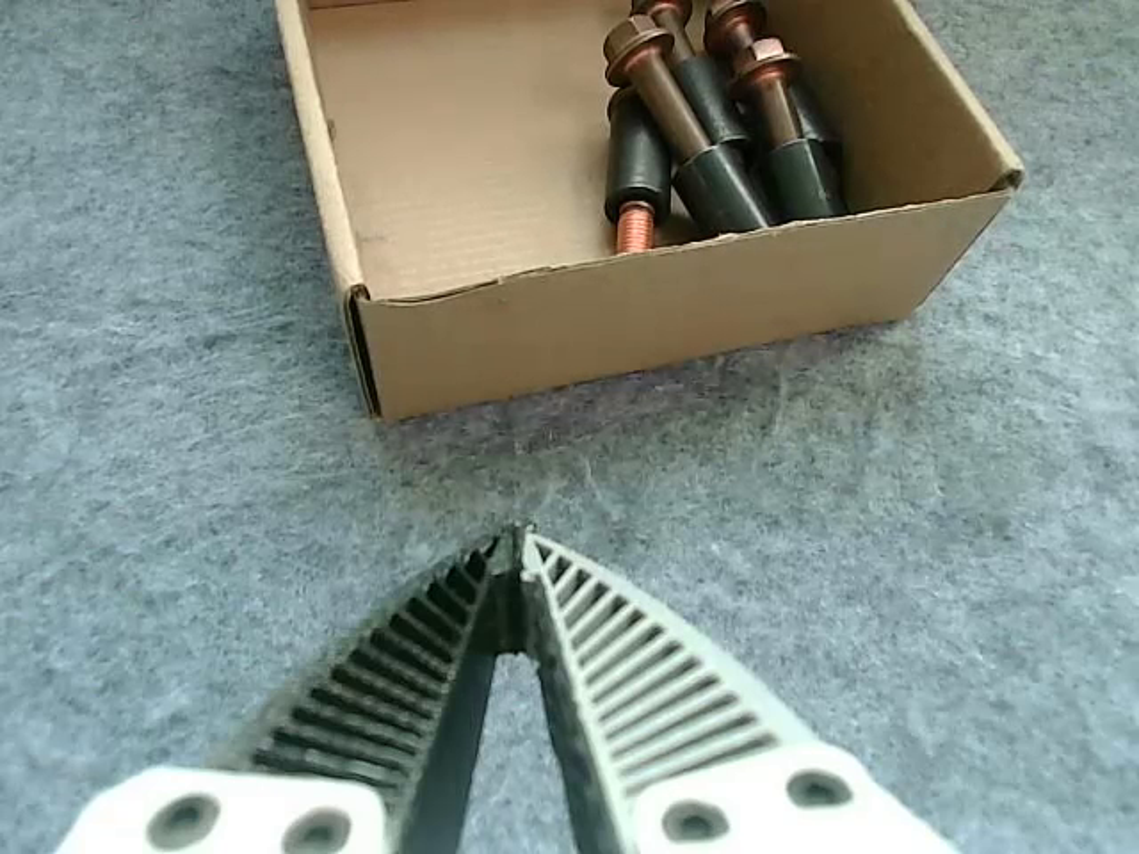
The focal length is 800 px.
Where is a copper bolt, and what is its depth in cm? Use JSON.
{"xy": [734, 25], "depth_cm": 25.0}
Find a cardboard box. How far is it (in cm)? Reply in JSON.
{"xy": [452, 114], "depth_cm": 23.9}
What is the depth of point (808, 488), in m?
0.196
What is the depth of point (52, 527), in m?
0.174
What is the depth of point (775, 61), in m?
0.223
